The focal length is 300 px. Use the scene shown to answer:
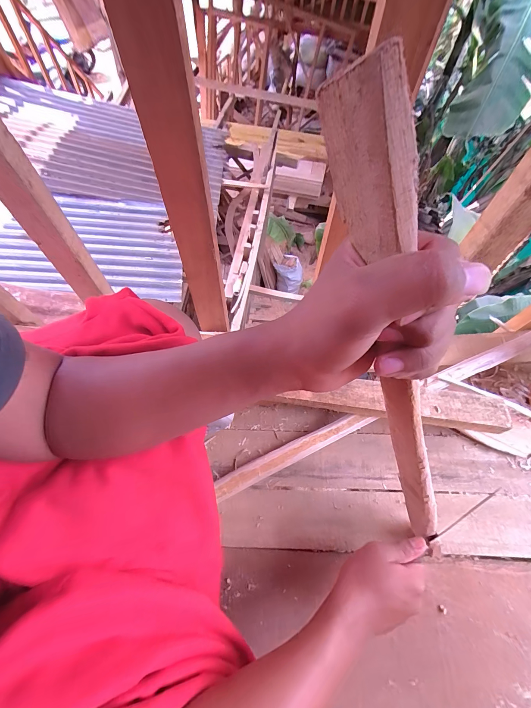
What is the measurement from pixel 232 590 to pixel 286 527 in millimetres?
112

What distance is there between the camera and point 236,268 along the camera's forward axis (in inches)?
79.94

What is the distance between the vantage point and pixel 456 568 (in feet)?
1.443

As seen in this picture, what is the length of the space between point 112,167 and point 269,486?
259.9cm

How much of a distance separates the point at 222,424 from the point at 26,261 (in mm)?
1763

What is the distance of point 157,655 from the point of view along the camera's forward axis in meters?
0.266

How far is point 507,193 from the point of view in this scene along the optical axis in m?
0.343

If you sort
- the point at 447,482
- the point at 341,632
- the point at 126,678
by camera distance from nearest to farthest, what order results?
1. the point at 126,678
2. the point at 341,632
3. the point at 447,482

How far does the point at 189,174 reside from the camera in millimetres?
322

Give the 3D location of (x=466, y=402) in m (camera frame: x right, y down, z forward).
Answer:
(0.318, 0.077, 0.467)

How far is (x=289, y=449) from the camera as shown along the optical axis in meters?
0.486

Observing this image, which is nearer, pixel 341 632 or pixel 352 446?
pixel 341 632

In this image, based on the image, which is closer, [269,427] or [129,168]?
[269,427]

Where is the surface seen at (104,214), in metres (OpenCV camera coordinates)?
(-1.045, -0.908, 1.915)

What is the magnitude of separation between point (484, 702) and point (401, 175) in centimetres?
61.8

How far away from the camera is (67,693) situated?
0.750 ft

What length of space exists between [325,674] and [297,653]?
28mm

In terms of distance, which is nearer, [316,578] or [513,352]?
[316,578]

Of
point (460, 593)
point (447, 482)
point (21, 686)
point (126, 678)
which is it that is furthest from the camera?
point (447, 482)

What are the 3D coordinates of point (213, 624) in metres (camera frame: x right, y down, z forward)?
(-0.055, 0.290, 0.316)

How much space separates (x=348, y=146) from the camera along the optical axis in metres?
0.117

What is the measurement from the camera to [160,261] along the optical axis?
1.745m

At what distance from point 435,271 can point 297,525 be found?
0.461m
